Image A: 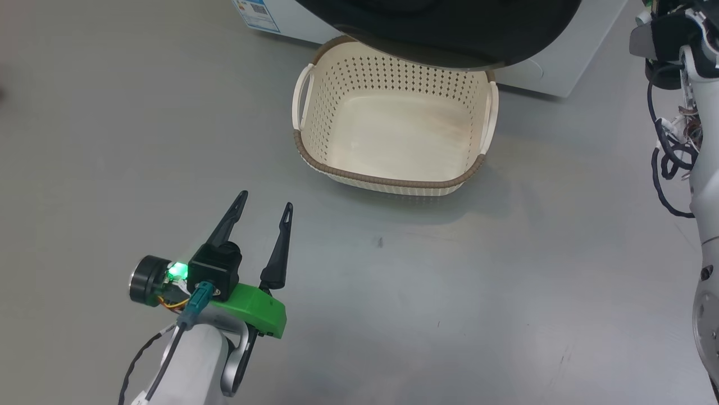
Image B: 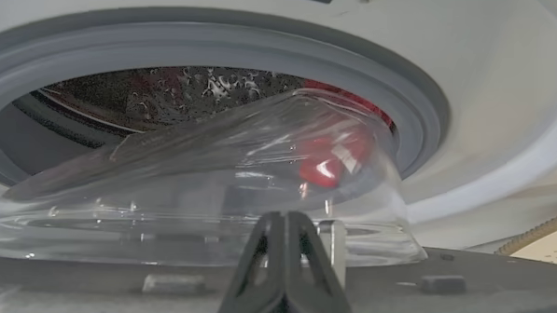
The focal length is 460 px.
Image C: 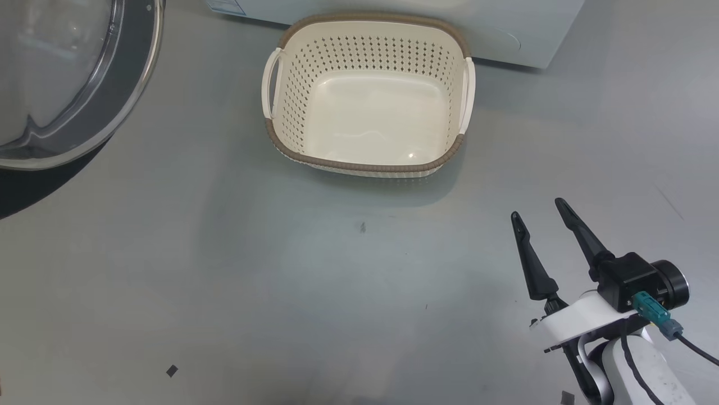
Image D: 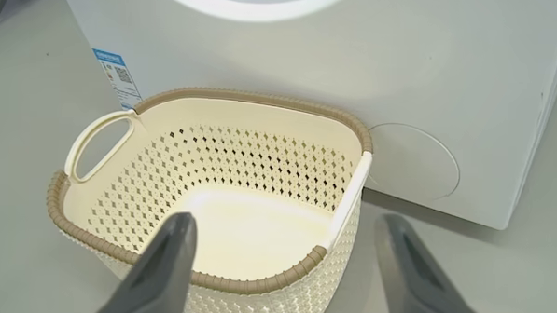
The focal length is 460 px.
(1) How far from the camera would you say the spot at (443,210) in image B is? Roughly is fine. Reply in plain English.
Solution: Roughly 369 millimeters from the viewpoint.
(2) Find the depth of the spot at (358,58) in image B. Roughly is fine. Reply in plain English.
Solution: 202 millimeters from the camera.
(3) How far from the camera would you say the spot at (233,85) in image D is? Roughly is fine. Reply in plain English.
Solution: I'd say 539 millimeters.
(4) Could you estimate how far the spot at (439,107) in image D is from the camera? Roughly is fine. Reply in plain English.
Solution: Roughly 419 millimeters.
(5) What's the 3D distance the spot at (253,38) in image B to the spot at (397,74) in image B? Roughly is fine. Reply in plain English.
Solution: Approximately 68 millimeters.
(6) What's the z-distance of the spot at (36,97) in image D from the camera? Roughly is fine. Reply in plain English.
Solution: 878 millimeters.
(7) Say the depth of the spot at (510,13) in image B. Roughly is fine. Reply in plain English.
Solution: Somewhere near 172 millimeters.
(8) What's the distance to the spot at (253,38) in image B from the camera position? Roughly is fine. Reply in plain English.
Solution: I'd say 189 millimeters.
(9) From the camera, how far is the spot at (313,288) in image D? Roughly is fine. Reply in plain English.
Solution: 369 millimeters, roughly.
